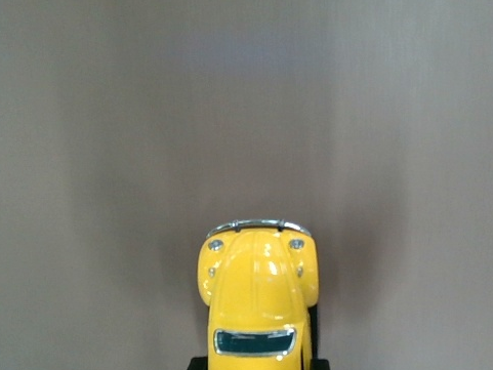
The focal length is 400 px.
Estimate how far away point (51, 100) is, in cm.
16.4
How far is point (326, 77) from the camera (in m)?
0.152
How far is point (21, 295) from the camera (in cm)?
18.1
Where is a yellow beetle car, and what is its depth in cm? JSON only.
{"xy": [257, 265], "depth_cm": 14.6}
